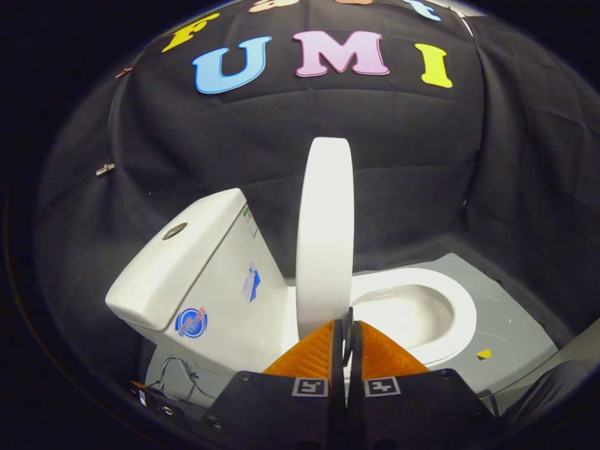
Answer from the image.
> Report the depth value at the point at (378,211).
about 94.9 centimeters
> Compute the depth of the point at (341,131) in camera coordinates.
about 73.4 centimeters
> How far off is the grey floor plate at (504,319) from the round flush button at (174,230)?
about 121.4 centimeters
